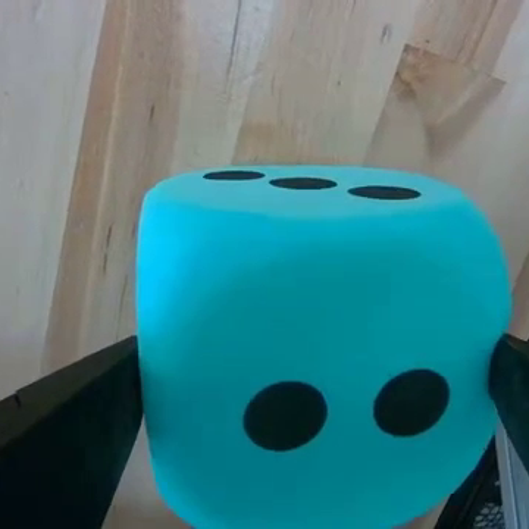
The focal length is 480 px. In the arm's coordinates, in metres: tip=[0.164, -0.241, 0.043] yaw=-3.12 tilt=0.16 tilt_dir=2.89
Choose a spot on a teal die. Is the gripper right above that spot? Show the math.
Teal die: pixel (316, 384)
Where the gripper would land: (321, 351)
Gap right in the picture ≈ -0.004 m
Gap up in the picture ≈ 0.003 m
Picture right, in the arm's axes = (cos(yaw), sin(yaw)) = (cos(-3.12), sin(-3.12)) = (-1.000, -0.022)
Picture up, in the arm's axes = (-sin(yaw), cos(yaw)) = (0.022, -1.000)
Move = gap right × picture right + gap up × picture up = -0.004 × (-1.000, -0.022) + 0.003 × (0.022, -1.000) = (0.004, -0.003) m
Goal = tip + move = (0.164, -0.241) + (0.004, -0.003) = (0.168, -0.244) m
Length of the move = √(0.004² + (-0.003)²) = 0.005 m
Lined up (within 0.02 m)? 0.005 < 0.02, so yes
